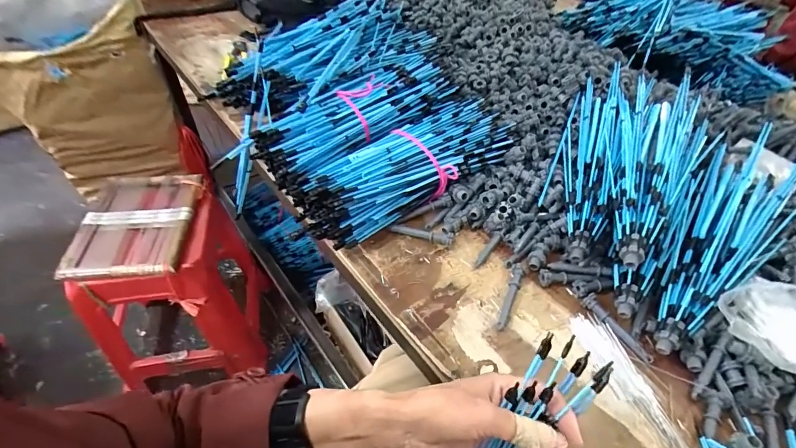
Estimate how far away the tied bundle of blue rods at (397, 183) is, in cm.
60.9
